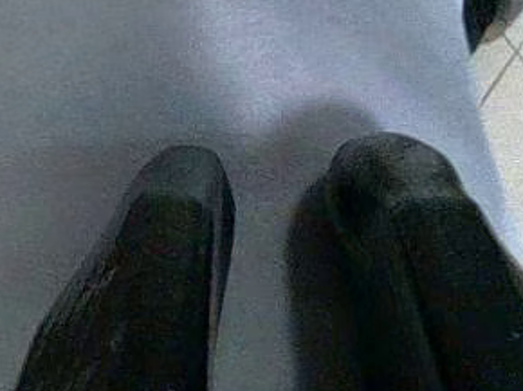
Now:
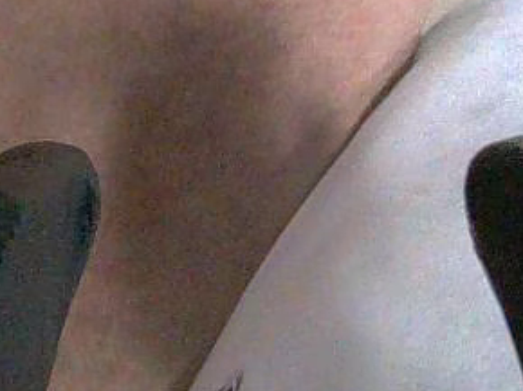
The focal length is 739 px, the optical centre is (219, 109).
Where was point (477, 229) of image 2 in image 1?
on the gripper
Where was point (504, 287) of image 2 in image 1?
on the gripper
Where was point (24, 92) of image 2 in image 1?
out of view
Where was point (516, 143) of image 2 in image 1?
on the gripper
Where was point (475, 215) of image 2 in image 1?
on the gripper
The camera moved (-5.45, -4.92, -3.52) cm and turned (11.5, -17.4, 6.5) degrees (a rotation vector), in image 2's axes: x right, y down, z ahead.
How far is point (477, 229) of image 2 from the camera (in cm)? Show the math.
Match in image 1: it moves with the camera, so can't triangulate
Estimated depth ≈ 10.6 cm
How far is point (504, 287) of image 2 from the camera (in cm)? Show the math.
Match in image 1: it moves with the camera, so can't triangulate
Estimated depth ≈ 9.6 cm
